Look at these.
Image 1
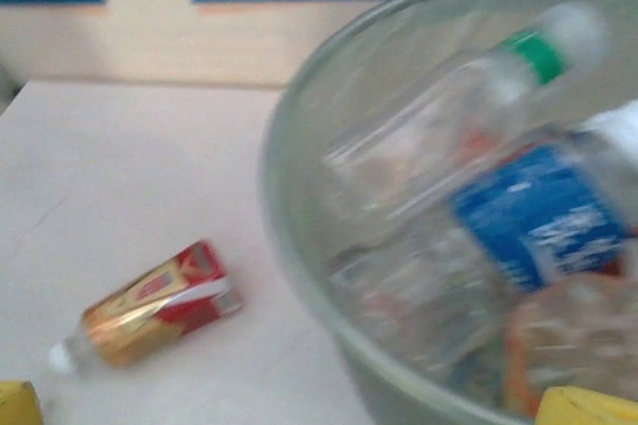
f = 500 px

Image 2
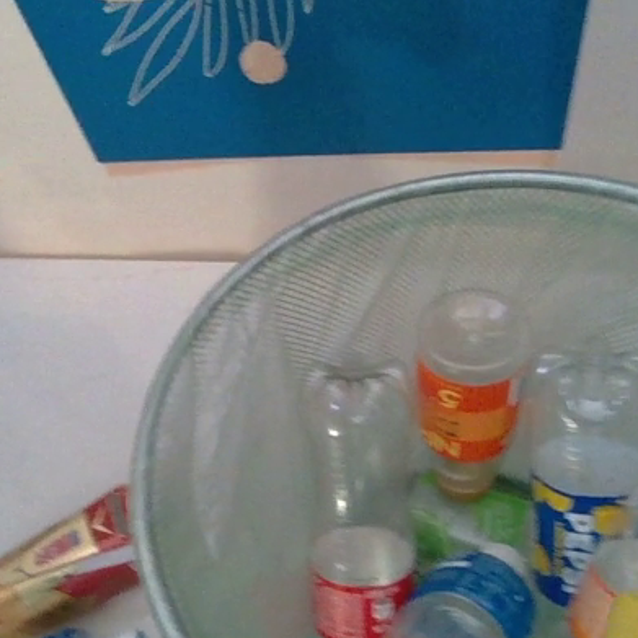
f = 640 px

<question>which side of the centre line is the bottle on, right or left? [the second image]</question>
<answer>right</answer>
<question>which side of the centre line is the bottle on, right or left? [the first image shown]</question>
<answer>right</answer>
